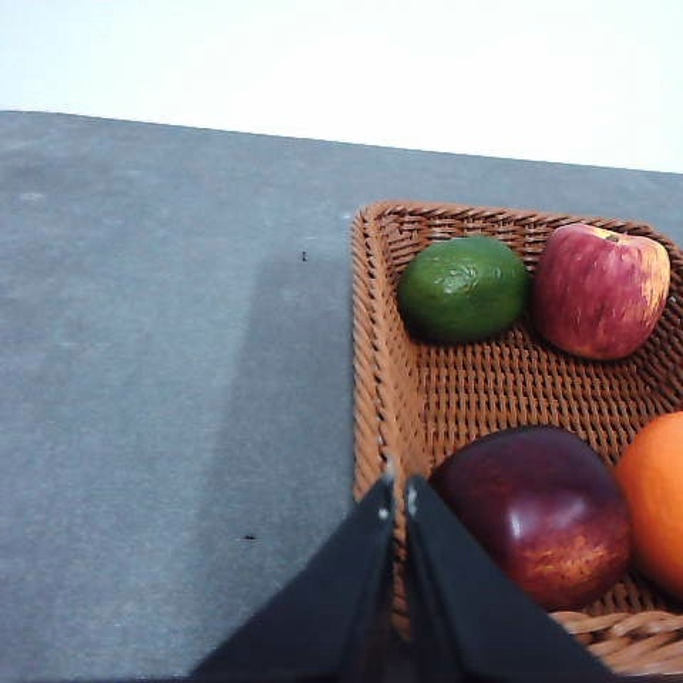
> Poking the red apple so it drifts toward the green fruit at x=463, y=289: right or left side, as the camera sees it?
right
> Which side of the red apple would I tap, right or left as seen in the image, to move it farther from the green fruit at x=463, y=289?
left
